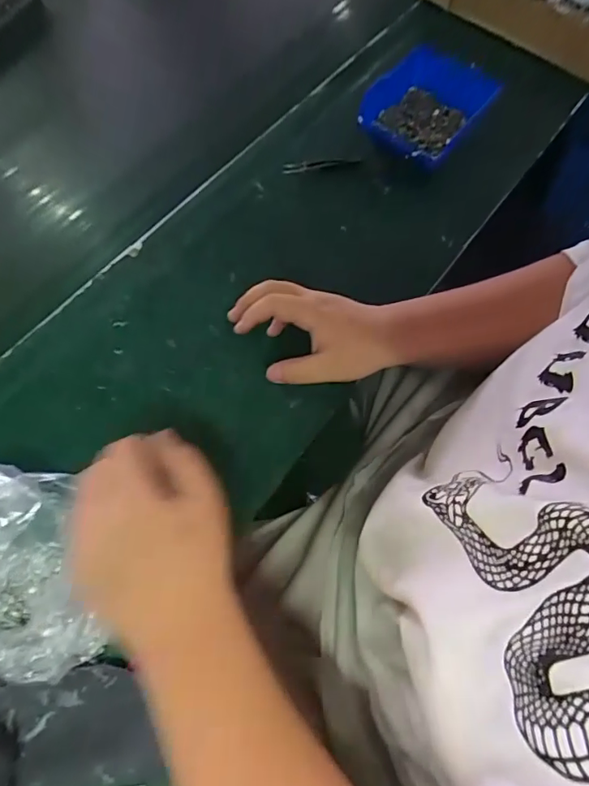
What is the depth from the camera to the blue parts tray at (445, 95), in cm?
56.9
